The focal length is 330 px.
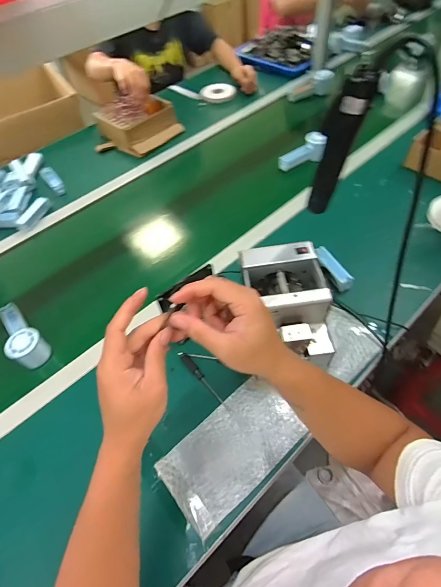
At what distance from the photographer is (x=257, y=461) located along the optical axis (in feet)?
1.659

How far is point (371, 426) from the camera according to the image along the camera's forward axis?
1.342 feet

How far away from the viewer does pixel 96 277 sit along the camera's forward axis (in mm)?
835

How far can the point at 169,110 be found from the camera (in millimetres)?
1050

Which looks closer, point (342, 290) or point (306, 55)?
point (342, 290)

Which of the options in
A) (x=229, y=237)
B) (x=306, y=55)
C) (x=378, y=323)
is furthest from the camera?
(x=306, y=55)

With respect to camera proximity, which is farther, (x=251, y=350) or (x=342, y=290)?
(x=342, y=290)

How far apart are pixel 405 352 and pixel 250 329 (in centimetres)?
115.2

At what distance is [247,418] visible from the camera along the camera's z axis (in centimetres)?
54.3

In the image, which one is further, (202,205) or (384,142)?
(202,205)

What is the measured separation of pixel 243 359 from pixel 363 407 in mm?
188

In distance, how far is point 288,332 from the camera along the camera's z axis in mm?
522

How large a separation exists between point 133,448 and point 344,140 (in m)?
0.412

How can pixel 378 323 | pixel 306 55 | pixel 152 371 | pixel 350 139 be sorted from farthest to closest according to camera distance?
1. pixel 306 55
2. pixel 378 323
3. pixel 350 139
4. pixel 152 371

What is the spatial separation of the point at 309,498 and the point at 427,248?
626mm

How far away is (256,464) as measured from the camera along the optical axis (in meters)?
0.504

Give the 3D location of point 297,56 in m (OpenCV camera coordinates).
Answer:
(0.293, -0.895, 1.266)

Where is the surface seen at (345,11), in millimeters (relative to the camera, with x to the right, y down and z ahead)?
(580, -1307, 1557)

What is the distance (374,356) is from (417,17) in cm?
178.8

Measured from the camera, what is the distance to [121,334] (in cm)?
31.5

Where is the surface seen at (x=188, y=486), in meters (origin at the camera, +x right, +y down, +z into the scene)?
(-0.047, 0.288, 0.496)

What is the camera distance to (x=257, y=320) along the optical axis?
324 millimetres

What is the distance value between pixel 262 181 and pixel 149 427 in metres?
0.870
